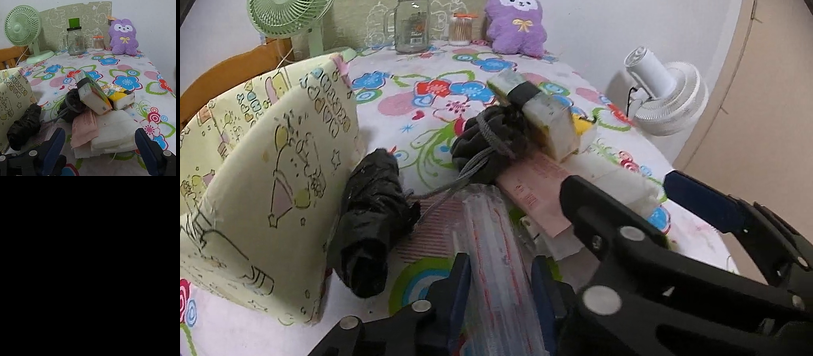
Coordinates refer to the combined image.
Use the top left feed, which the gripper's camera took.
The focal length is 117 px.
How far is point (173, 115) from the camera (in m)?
0.206
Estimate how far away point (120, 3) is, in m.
0.465
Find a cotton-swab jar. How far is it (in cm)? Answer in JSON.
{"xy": [98, 44], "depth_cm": 55.0}
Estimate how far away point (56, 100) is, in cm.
26.2
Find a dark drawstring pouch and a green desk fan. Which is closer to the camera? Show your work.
Dark drawstring pouch: at (72, 104), depth ~ 18.5 cm
Green desk fan: at (25, 30), depth ~ 37.4 cm
Compare the depths: 18.5 < 37.4
Answer: dark drawstring pouch
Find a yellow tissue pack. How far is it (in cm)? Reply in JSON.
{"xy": [120, 96], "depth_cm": 20.3}
